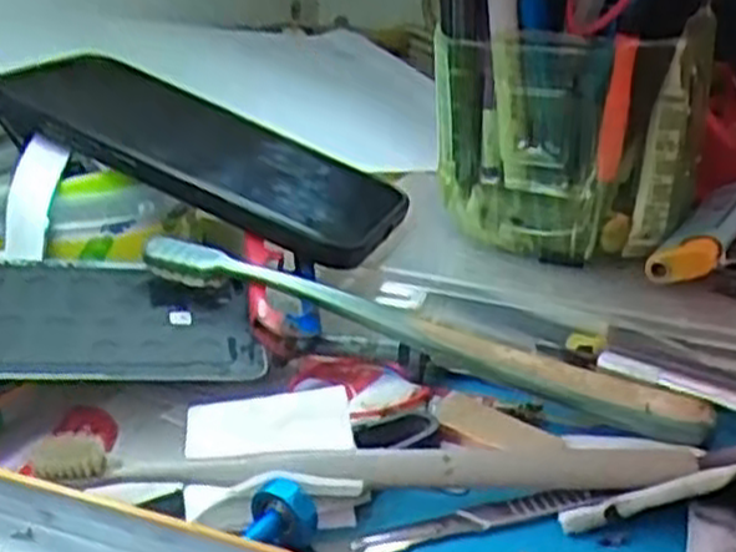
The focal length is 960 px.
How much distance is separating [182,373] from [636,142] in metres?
0.167

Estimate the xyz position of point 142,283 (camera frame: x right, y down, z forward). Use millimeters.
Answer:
(-72, 3, 313)

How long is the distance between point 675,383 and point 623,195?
71mm

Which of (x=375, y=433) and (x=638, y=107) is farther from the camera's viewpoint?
(x=638, y=107)

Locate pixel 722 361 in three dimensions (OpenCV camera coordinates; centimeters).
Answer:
(10.8, 2.6, 28.7)

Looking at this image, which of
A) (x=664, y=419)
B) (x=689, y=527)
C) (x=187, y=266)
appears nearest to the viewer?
(x=689, y=527)

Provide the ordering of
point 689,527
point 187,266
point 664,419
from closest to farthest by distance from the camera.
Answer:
point 689,527 → point 664,419 → point 187,266

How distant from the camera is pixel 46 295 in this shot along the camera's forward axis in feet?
0.989

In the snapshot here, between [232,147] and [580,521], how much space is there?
0.621 feet

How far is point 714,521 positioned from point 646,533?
0.057 feet

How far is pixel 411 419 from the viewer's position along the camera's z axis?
0.910 ft

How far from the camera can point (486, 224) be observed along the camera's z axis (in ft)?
1.137

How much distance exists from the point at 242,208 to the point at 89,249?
0.058 meters

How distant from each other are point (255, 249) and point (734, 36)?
0.268m

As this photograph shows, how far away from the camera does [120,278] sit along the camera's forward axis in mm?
316

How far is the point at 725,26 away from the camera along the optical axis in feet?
1.443

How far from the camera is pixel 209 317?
30.3 centimetres

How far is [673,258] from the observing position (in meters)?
0.310

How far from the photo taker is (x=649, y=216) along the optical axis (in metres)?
0.325

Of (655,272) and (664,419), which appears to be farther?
(655,272)

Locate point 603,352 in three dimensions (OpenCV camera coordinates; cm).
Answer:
(7.5, 2.4, 30.1)

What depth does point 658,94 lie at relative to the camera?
310mm

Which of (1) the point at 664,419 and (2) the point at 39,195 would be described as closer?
(1) the point at 664,419
